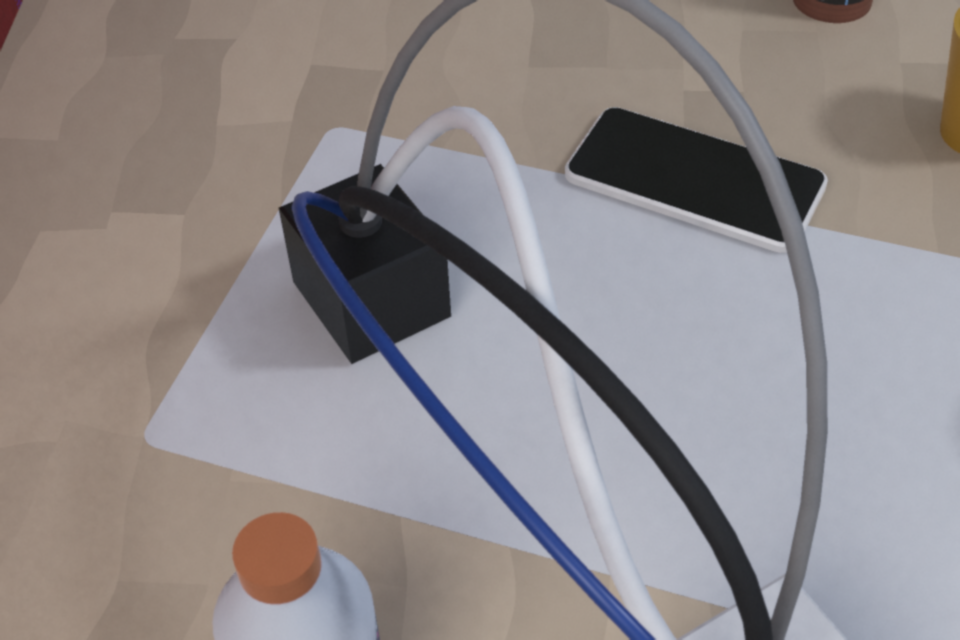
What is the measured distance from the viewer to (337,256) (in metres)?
0.692

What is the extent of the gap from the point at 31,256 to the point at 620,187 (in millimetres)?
351

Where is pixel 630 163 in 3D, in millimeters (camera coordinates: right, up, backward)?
(91, 95, -812)

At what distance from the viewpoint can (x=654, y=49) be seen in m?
0.895

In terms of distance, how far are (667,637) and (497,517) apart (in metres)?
0.181

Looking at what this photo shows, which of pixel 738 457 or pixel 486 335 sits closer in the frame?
pixel 738 457

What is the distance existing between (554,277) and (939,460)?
9.06 inches

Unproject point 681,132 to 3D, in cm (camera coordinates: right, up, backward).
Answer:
(12.5, 11.6, -82.8)

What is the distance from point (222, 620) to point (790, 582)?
210mm

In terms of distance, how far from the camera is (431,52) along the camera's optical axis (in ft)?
2.951

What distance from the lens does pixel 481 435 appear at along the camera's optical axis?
694 mm

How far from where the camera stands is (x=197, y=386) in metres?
0.720

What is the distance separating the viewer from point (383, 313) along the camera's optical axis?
27.94 inches

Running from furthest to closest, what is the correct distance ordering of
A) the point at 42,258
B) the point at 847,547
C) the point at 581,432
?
the point at 42,258, the point at 847,547, the point at 581,432

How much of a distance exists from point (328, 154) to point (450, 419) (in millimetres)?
399

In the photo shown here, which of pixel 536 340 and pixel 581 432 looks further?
pixel 536 340

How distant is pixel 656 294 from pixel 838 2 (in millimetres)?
281

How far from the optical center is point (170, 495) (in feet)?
2.217

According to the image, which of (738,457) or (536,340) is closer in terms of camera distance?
(738,457)

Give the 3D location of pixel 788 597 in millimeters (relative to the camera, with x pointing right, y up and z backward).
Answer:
(113, -102, -491)

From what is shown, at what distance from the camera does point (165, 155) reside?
33.09 inches

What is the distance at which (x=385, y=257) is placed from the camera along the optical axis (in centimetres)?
69.0

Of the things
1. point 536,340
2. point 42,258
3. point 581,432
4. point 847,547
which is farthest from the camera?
point 42,258
